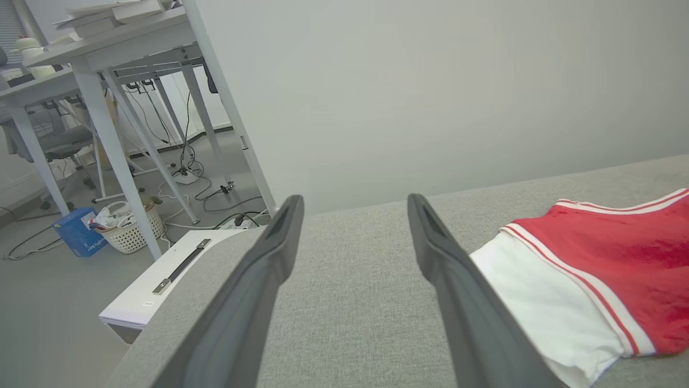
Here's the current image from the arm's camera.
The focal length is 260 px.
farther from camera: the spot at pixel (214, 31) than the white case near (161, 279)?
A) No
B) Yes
A) No
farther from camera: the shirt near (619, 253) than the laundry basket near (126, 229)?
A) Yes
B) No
B) No
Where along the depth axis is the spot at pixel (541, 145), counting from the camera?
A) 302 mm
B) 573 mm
B) 573 mm
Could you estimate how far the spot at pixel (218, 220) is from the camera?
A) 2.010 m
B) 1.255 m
B) 1.255 m
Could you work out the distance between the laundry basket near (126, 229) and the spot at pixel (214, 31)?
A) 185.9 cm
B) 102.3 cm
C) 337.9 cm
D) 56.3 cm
B) 102.3 cm
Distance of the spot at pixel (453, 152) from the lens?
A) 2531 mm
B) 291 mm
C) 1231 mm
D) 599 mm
D) 599 mm
